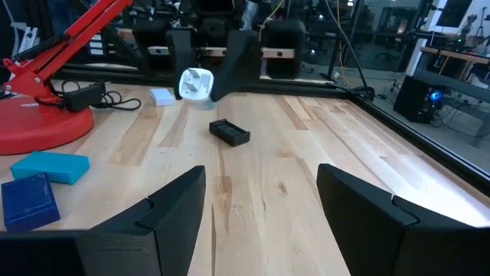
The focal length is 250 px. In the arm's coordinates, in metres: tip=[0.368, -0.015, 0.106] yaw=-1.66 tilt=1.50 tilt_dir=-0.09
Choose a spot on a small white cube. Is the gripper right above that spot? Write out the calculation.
Small white cube: pixel (162, 96)
Spot straight below the gripper: below the picture
Gap right in the picture: about -0.168 m
Gap up in the picture: about 0.390 m
Picture right, in the arm's axes = (cos(yaw), sin(yaw)) = (cos(-1.66), sin(-1.66)) = (-0.089, -0.996)
Picture up, in the arm's axes = (-sin(yaw), cos(yaw)) = (0.996, -0.089)
Move = gap right * picture right + gap up * picture up = -0.168 * (-0.089, -0.996) + 0.390 * (0.996, -0.089) = (0.403, 0.133) m
Goal = tip + move = (0.368, -0.015) + (0.403, 0.133) = (0.771, 0.118) m
Length of the move = sqrt(0.403^2 + 0.133^2) = 0.424 m
Lined up (within 0.02 m)? 0.424 >= 0.02, so no
